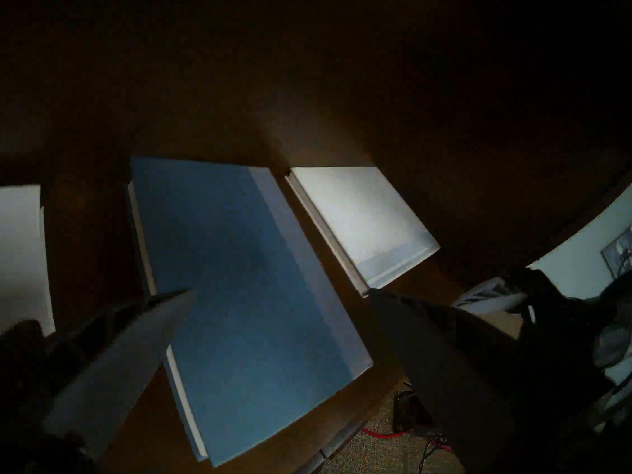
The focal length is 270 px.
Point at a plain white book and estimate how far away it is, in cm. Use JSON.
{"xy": [361, 217], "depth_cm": 36.9}
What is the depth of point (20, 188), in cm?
14.4
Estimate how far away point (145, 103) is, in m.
0.197
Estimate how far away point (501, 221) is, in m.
0.425
